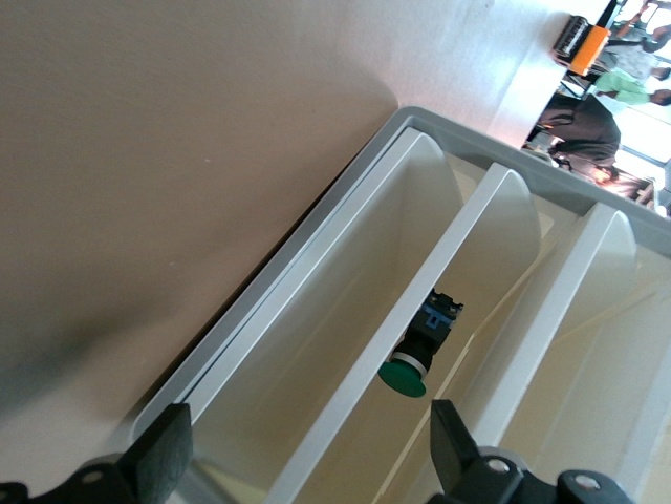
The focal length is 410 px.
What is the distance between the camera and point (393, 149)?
0.898ft

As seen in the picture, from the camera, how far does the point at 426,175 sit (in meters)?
0.287

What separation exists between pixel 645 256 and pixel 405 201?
0.162m

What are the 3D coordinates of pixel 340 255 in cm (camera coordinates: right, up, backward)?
(0.1, 0.1, -26.4)

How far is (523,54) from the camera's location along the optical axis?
0.551 m

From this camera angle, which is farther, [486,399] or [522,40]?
[522,40]

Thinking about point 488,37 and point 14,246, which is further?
point 488,37

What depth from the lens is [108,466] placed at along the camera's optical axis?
108 mm

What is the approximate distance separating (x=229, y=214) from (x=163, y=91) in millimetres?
73

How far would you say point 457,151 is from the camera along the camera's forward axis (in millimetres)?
279

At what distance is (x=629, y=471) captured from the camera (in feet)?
0.715

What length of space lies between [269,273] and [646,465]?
9.14 inches

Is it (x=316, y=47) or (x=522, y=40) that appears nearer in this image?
(x=316, y=47)

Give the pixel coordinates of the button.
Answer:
(418, 338)

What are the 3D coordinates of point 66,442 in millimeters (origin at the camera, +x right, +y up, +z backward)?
(-125, -86, -186)

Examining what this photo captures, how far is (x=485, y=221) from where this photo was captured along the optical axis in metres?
0.290

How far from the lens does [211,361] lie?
0.222 meters

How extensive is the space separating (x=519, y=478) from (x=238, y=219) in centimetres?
15.8
